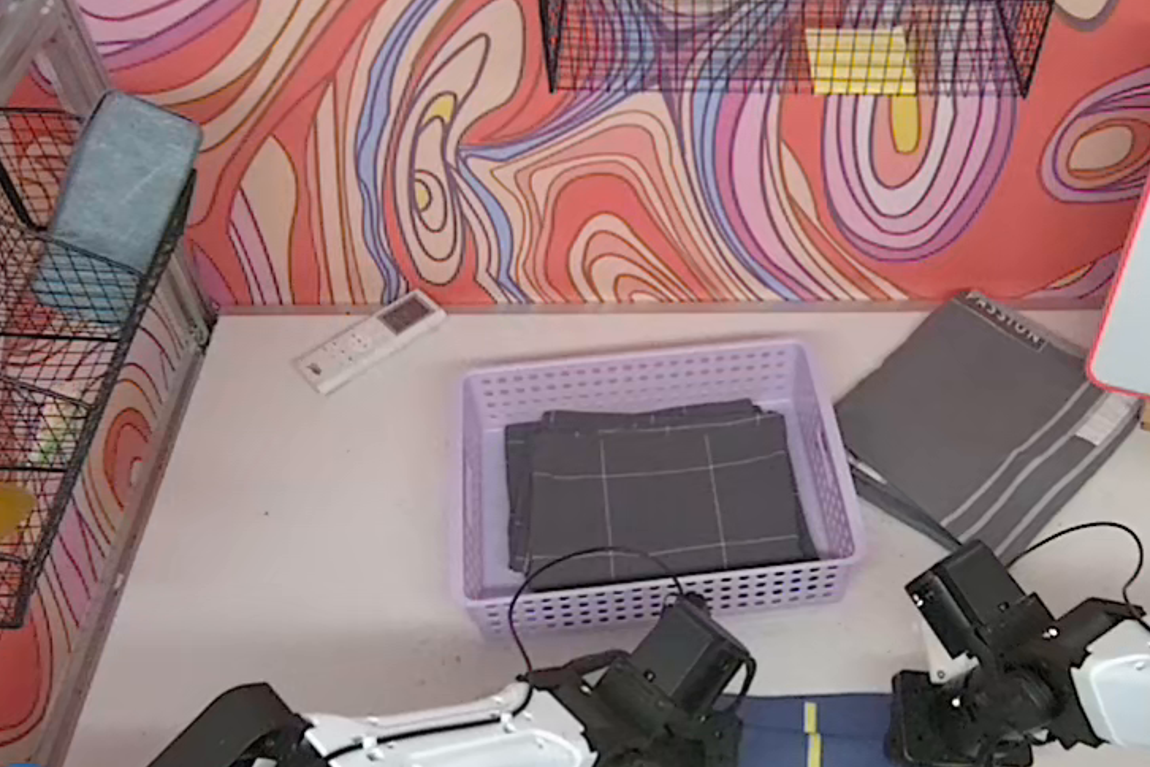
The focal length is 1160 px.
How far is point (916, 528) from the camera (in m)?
1.05
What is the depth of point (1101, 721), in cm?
64.5
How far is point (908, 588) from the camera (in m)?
0.78
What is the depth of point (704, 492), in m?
1.05
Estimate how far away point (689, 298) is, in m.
1.26
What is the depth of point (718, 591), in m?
0.96
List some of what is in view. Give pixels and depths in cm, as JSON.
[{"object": "dark grey checked pillowcase", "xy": [704, 487], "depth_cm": 105.0}, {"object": "white remote control", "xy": [404, 320], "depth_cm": 120.2}, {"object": "grey folded cloth at back", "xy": [974, 395], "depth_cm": 113.9}]
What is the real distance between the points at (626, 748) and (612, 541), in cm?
35.9
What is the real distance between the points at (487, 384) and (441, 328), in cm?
16.5
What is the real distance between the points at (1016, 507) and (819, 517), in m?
0.18
